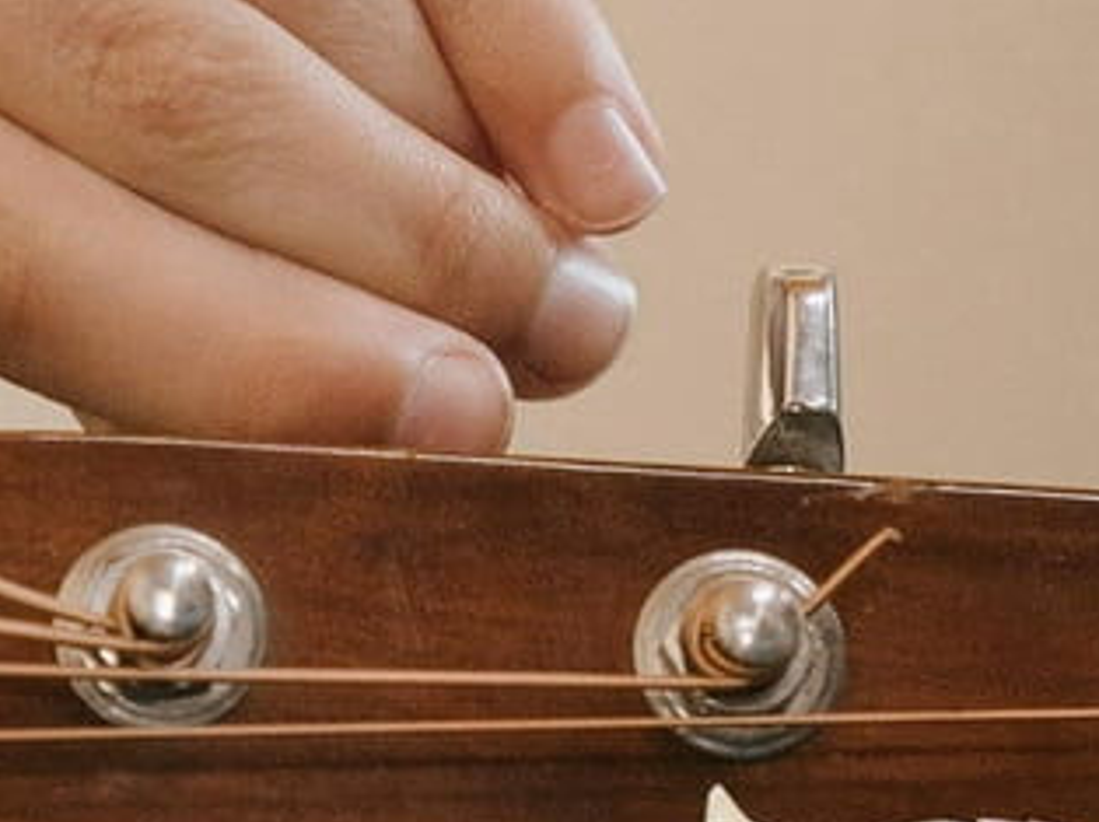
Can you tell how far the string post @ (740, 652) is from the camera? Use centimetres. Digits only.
36
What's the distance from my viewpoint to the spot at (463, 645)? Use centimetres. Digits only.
36
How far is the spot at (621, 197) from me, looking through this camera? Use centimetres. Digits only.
39
